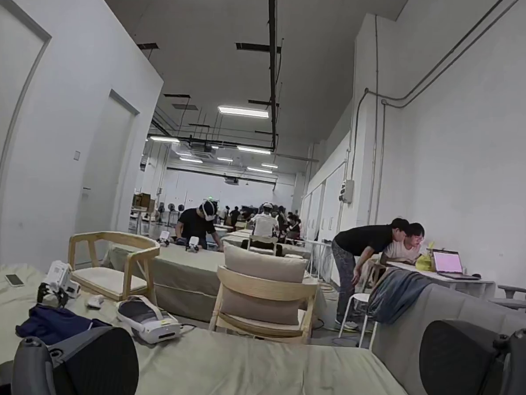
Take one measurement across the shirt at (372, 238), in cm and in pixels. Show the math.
Actual size ≈ 60.1 cm
Opposite edges: (337, 244), (392, 236)
Size in the image = √((392 − 337)² + (244 − 236)²) = 56 px
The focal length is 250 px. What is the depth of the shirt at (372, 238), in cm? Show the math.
Depth = focal length × actual size / size in the image = 250 × 60.1 / 56 = 268.3 cm
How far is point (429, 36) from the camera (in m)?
2.747
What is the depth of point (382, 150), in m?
3.708
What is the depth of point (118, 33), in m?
2.266
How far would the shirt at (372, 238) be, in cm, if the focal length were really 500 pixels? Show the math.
Depth = focal length × actual size / size in the image = 500 × 60.1 / 56 = 536.6 cm
